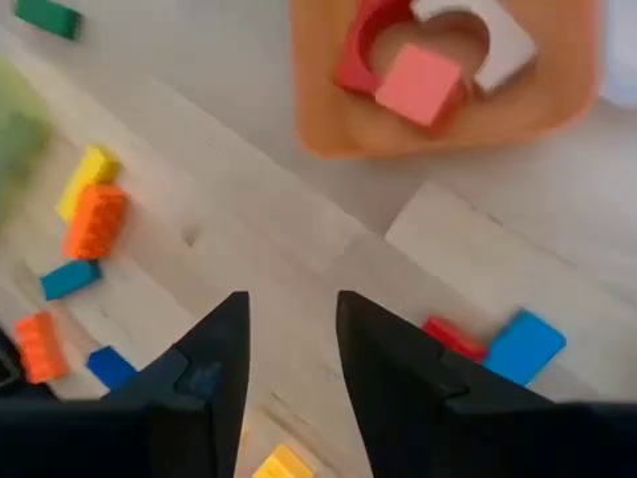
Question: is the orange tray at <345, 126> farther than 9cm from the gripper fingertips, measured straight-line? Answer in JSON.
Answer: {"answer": true}

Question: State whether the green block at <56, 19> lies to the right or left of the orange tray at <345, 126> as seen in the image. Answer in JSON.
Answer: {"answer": "left"}

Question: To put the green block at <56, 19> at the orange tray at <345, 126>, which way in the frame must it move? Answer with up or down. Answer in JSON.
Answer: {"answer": "down"}

